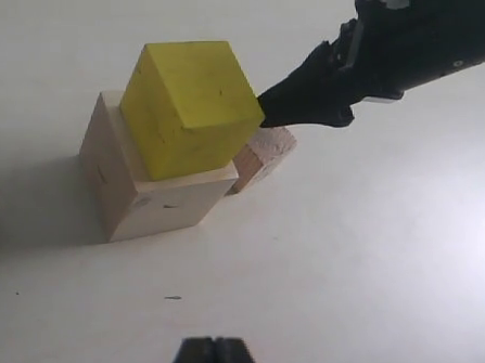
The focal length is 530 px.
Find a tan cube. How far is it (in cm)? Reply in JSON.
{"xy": [141, 206], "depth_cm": 35.8}
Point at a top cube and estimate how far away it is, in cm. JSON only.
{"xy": [191, 111], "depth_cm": 29.9}
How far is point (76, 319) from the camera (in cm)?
36.8
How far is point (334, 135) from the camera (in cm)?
55.6
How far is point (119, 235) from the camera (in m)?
0.395
